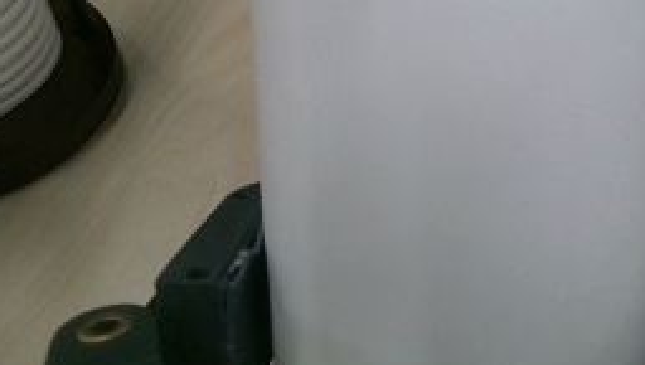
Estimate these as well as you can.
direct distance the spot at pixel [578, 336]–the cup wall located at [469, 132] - 2.9 centimeters.
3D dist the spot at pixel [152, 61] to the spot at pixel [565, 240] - 19.9 centimeters.
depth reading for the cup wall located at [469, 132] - 5.6 centimeters.
